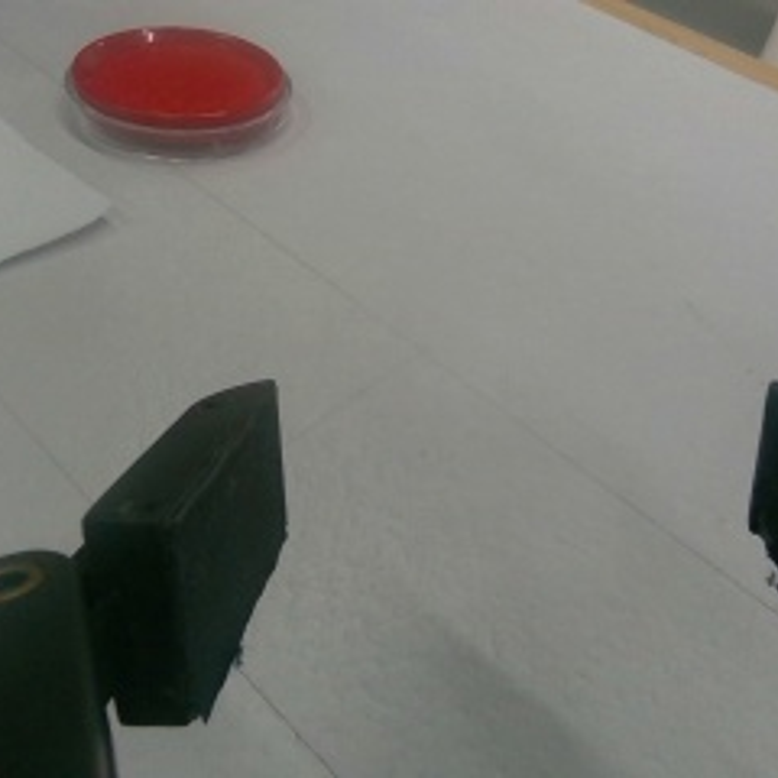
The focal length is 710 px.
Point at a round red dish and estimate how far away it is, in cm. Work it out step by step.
Position in the image: (163, 76)
Edge pixels: (69, 77), (286, 77)
Size in pixels = 286 − 69 = 217 px
Actual size ≈ 7.6 cm
Distance = focal length × actual size / size in pixels = 710 × 7.6 / 217 = 24.9 cm
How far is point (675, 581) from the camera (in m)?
0.16
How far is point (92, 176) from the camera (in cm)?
23.6
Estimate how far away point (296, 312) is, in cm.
20.6
